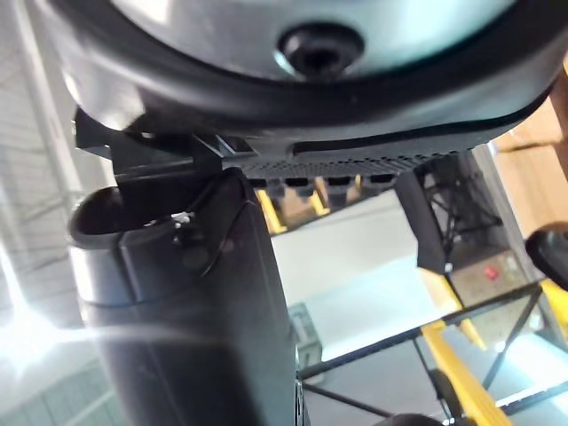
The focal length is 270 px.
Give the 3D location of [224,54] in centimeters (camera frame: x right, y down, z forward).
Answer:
(-1.1, -2.8, 4.5)

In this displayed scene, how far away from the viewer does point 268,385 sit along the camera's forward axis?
0.242 ft

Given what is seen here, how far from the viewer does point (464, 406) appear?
2.554 ft

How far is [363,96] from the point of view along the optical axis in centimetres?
5.6

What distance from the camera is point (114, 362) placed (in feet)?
0.179

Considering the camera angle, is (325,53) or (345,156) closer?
(325,53)

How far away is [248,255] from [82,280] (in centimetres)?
3.3

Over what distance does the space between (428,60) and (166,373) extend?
0.081m

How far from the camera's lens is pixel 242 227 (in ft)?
0.218

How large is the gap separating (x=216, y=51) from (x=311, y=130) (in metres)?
0.024

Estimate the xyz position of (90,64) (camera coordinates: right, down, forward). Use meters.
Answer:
(-0.035, -0.027, 0.046)

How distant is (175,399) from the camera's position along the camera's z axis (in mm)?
56

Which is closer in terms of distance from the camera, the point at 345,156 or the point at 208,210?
the point at 208,210

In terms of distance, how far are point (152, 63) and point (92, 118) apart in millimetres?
26

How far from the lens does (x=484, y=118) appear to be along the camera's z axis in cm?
6.2

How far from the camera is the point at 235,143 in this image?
0.064 metres

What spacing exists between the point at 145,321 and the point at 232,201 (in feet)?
0.101

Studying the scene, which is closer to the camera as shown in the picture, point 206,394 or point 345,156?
point 206,394

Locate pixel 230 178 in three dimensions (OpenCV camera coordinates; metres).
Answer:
(-0.015, -0.010, 0.065)

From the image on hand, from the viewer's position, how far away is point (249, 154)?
0.071 meters

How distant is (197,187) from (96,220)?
0.022 meters
